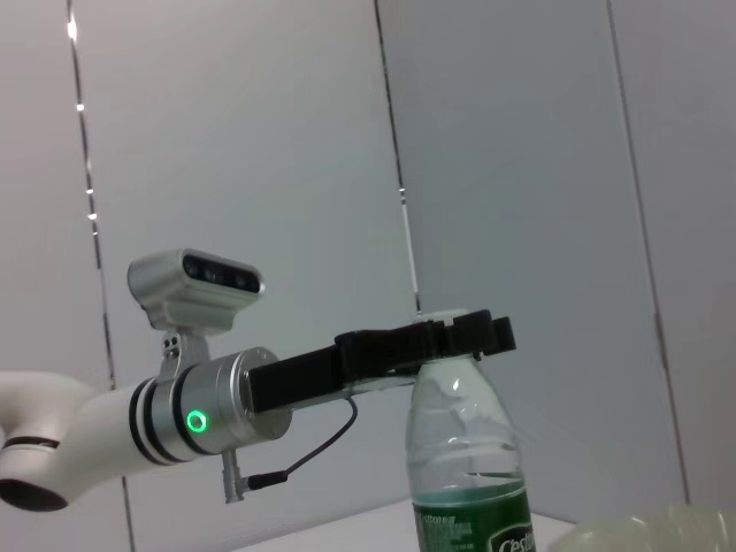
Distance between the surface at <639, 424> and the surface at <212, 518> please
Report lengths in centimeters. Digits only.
49.1
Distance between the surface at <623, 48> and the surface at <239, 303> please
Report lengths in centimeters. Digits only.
41.3
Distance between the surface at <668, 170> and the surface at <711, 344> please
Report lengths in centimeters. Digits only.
14.8
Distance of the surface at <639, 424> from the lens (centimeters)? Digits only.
64.3
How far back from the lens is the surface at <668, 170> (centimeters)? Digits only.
59.3
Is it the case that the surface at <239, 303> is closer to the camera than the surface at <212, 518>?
yes
